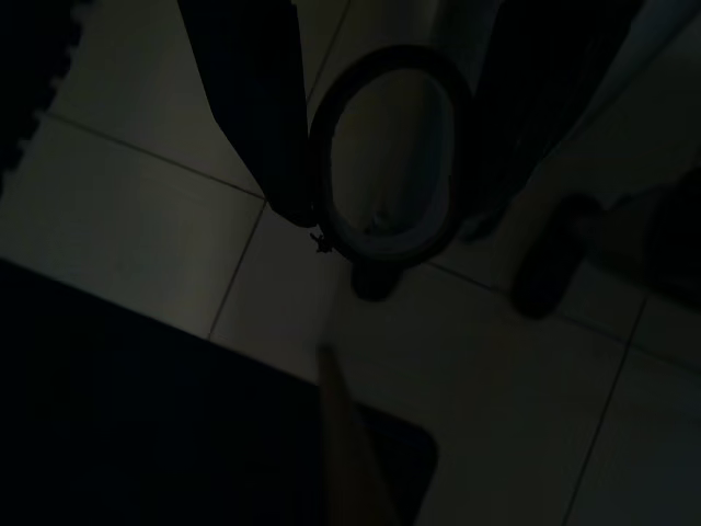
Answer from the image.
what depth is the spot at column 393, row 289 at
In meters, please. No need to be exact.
Estimated at 0.68 meters.
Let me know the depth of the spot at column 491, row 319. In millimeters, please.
Its depth is about 680 millimeters.
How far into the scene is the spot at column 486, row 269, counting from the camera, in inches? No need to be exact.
Somewhere near 27 inches.
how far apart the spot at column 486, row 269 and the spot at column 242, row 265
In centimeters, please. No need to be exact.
Best guess: 38 centimeters.
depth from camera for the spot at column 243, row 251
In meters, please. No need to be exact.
I'd say 0.69 meters.
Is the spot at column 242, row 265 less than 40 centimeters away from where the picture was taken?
Nope
